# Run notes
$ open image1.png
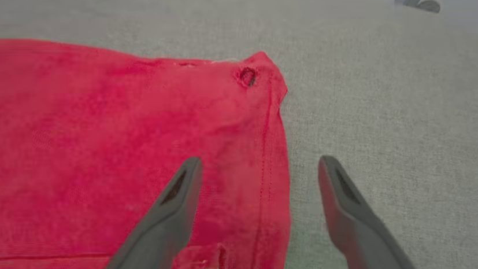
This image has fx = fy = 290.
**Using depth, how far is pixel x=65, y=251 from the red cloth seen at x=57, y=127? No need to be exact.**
Roughly 3 inches.

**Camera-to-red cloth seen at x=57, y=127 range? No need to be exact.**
Roughly 7 inches.

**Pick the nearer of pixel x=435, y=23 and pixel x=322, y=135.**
Pixel x=322, y=135.

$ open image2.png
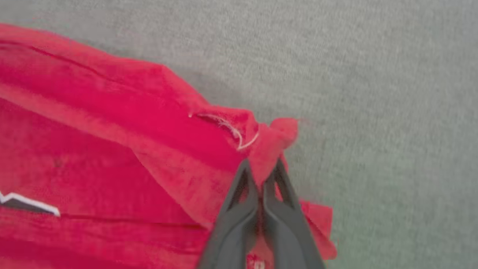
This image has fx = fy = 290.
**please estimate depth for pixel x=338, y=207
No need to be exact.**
Roughly 6 inches.

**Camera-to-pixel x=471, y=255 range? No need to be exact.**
Roughly 6 inches.

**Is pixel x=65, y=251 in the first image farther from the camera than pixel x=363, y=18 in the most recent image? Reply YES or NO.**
NO.

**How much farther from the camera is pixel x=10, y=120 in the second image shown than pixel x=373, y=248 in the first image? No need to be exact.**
4 inches.

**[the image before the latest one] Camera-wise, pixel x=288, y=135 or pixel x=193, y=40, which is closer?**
Pixel x=288, y=135.

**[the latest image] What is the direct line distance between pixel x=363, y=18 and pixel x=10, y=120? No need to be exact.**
Roughly 10 inches.

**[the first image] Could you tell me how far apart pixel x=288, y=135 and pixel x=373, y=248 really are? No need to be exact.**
Roughly 5 inches.

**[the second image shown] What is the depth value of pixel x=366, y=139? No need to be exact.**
Roughly 7 inches.

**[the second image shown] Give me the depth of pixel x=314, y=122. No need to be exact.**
Roughly 7 inches.

